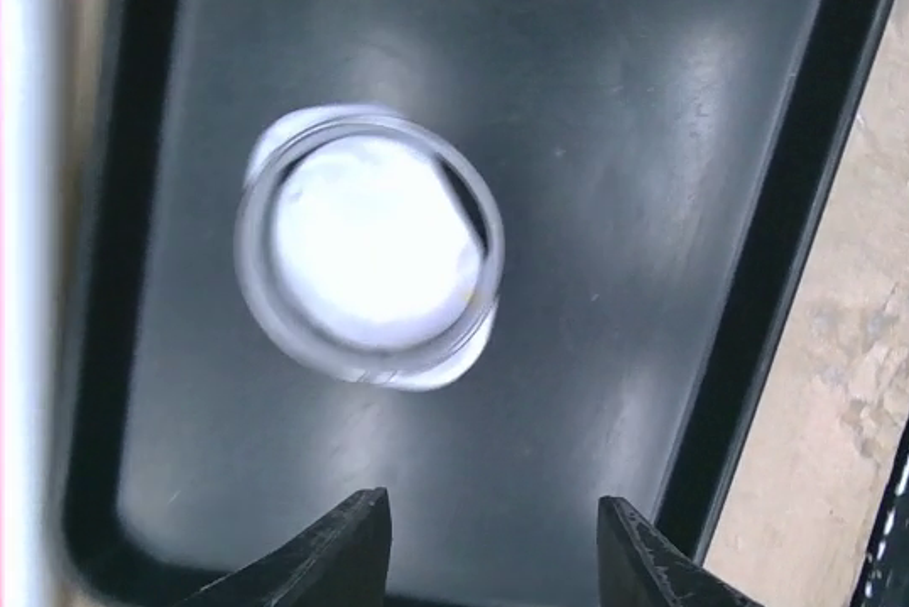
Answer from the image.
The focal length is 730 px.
Q: Looking at the picture, are the fingertips to the right or to the left of the round white dumpling wrapper near <360, 239>?
A: left B: right
A: B
Q: where is the round white dumpling wrapper near <360, 239> relative to the black tray near <681, 180> in camera left/right, up/down, forward/back terms?
A: left 117 millimetres, then up 25 millimetres, then back 14 millimetres B: right 117 millimetres, then up 25 millimetres, then back 14 millimetres C: right 117 millimetres, then down 25 millimetres, then back 14 millimetres D: left 117 millimetres, then down 25 millimetres, then back 14 millimetres
A: D
